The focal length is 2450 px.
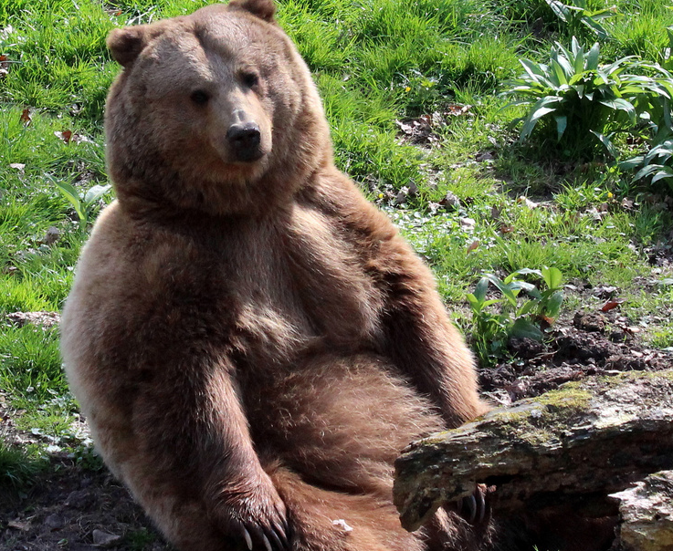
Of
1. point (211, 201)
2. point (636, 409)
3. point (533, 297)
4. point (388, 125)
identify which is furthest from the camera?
point (388, 125)

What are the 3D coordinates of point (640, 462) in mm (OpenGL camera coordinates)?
(998, -613, -8053)

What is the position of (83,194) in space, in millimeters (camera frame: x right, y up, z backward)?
(-1327, 424, -12824)

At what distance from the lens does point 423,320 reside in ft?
33.3

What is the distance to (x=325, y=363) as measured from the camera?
9725 millimetres

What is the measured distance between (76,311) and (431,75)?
5.74 metres

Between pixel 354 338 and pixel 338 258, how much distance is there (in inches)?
13.2

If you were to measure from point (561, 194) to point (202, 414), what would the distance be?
192 inches

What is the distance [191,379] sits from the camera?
8969 millimetres

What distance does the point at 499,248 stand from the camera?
12.6 metres

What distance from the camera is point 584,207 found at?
1324cm

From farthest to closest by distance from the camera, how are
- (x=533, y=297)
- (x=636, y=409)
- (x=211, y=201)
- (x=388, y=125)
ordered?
(x=388, y=125), (x=533, y=297), (x=211, y=201), (x=636, y=409)

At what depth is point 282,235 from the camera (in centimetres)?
984

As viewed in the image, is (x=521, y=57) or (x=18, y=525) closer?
(x=18, y=525)

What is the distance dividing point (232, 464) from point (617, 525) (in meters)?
1.41

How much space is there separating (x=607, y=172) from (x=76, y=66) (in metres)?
3.25

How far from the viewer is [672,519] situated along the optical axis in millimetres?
6776

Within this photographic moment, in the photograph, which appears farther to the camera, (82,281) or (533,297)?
(533,297)

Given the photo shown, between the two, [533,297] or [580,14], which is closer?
[533,297]

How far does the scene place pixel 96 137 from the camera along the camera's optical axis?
543 inches

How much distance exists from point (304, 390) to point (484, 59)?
18.7 ft

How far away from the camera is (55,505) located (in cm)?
998

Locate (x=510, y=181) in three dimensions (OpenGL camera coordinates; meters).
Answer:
(0.97, 0.53, -13.69)
